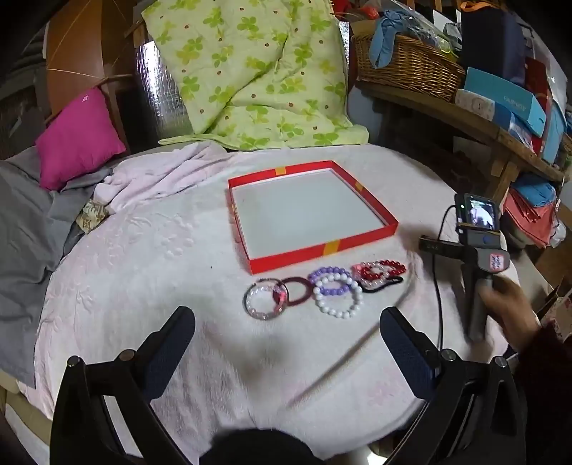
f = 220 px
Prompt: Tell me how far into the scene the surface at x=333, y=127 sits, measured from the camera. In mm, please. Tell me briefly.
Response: The surface at x=333, y=127 sits about 725 mm away.

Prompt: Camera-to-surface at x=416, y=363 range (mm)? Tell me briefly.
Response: Around 67 mm.

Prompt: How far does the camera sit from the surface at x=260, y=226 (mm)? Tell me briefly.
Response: Somewhere near 405 mm.

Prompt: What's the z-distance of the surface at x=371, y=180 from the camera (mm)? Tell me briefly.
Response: 515 mm from the camera.

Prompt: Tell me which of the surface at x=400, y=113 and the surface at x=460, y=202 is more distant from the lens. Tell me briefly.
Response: It would be the surface at x=400, y=113.

